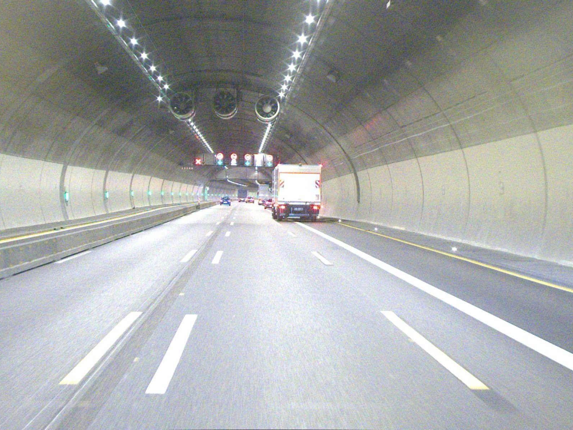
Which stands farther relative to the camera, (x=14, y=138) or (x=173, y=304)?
(x=14, y=138)

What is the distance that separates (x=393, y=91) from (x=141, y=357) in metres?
35.7

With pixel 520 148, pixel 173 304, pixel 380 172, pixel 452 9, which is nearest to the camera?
pixel 173 304

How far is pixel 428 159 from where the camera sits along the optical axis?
49.2 metres

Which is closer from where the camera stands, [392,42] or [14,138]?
[392,42]

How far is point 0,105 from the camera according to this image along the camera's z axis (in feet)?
137

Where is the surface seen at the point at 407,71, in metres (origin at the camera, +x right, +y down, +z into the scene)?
(4.00, -4.71, 40.70)

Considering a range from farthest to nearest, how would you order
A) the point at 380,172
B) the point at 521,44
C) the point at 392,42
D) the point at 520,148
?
the point at 380,172
the point at 392,42
the point at 520,148
the point at 521,44

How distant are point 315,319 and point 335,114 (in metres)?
54.9

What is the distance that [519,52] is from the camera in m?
27.3

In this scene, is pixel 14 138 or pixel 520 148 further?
pixel 14 138

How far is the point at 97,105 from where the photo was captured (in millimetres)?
59103

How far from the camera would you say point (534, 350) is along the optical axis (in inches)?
487

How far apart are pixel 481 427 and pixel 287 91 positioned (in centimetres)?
6478

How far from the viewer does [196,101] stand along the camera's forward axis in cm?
7226

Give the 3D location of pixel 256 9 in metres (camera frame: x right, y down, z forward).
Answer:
(-1.07, -7.22, 43.33)

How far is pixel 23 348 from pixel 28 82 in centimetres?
3220

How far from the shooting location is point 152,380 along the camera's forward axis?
10087mm

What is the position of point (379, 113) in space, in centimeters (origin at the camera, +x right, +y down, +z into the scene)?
(415, -448, 5462)

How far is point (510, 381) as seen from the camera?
10.1 meters

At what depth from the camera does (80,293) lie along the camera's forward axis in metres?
18.6

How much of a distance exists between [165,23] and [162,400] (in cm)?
3836

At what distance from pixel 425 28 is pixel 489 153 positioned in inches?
204
